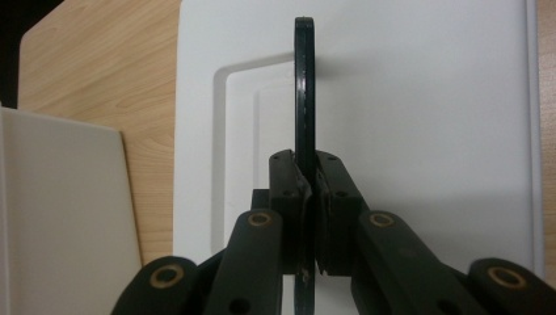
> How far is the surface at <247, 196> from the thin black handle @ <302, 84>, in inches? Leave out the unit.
5.3
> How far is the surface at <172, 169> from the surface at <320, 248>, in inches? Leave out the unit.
9.8
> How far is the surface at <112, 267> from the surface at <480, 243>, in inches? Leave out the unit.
12.1
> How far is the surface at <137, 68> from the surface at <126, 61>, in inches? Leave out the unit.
1.1
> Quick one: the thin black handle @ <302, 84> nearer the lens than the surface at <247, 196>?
Yes
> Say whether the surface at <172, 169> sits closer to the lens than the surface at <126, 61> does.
Yes
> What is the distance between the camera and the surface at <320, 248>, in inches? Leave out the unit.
3.3
